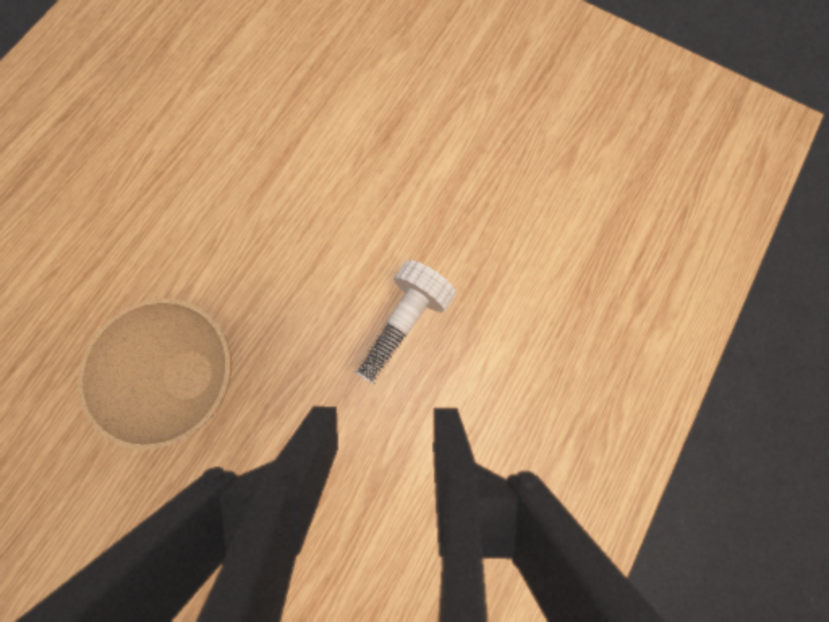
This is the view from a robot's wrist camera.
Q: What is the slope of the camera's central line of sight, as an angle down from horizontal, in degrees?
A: 78 degrees
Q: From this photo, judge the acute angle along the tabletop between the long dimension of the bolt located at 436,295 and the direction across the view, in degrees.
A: 57 degrees
